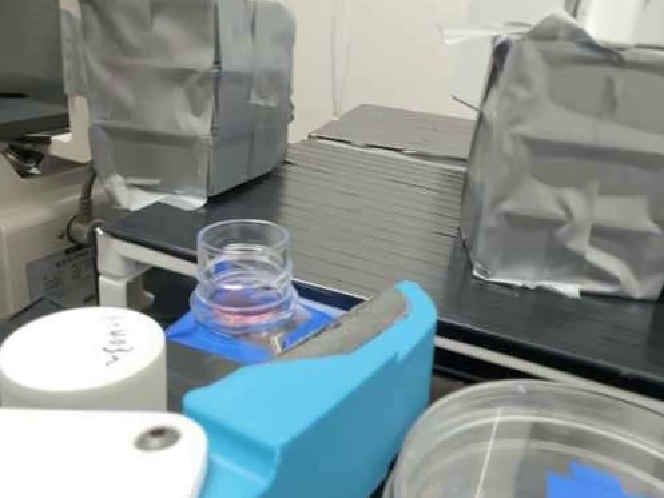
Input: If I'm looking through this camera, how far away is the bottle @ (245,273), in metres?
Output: 0.220 m
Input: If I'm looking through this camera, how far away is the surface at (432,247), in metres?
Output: 0.319 m
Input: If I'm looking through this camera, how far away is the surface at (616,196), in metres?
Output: 0.265 m
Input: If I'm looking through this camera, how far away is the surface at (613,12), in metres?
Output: 0.235 m
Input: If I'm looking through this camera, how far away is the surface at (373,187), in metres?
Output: 0.408 m
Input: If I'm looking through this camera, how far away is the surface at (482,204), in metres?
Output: 0.277 m
